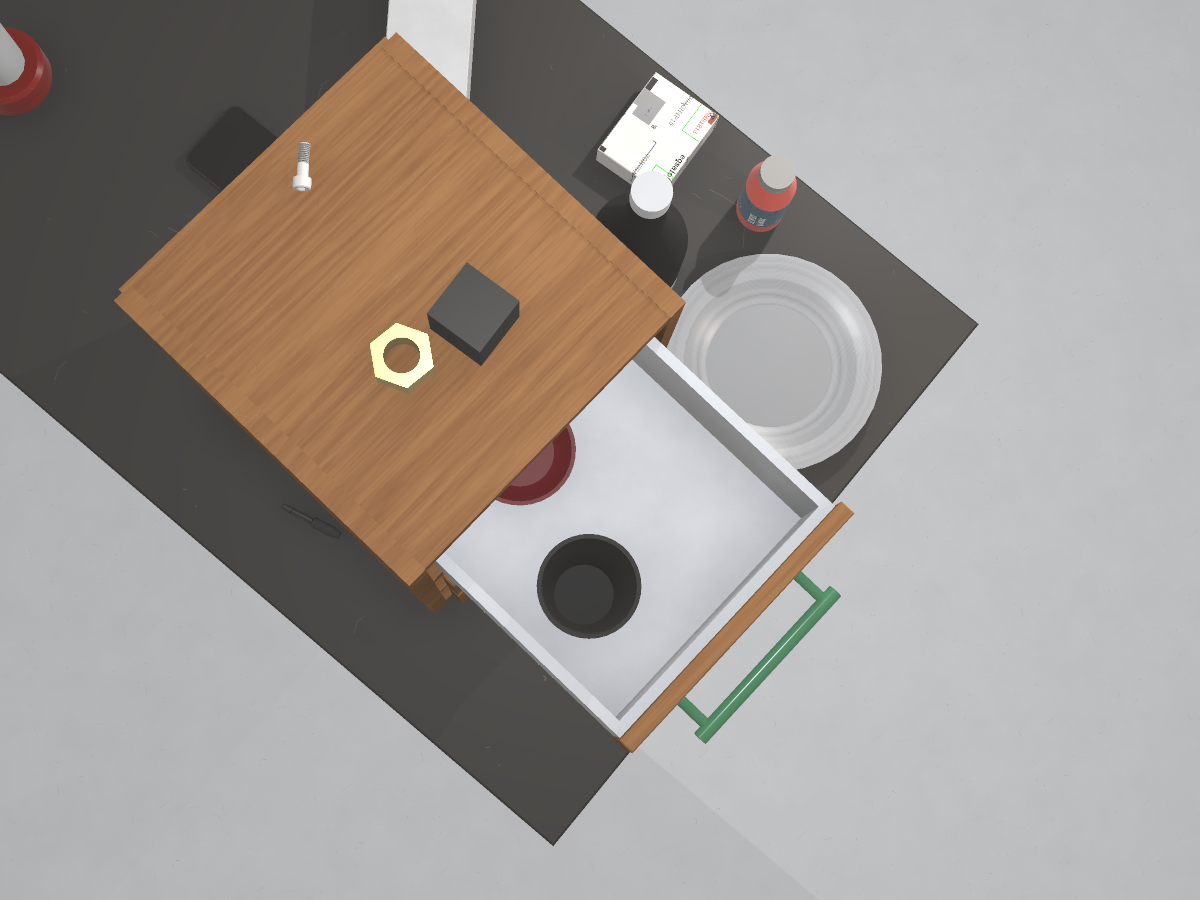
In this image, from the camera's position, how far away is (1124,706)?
226.2 centimetres

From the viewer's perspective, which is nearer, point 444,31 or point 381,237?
point 381,237

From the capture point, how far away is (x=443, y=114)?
3.590 ft

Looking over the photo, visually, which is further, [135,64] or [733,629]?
[135,64]

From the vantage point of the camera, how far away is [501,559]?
3.778 feet

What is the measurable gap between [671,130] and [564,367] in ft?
1.402

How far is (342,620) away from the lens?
136.7 centimetres

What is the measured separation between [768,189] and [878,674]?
1.080 m

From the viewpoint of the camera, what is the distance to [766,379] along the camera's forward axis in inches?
55.73

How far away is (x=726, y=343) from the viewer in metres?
1.419

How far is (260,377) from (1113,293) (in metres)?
1.640

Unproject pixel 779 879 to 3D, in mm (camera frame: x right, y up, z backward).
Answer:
(247, -592, -2199)

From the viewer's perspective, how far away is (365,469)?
1.053 m

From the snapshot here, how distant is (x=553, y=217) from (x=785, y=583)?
29.4 cm

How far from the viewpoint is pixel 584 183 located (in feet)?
4.723

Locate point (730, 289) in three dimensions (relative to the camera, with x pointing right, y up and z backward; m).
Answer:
(0.116, 0.143, -1.419)
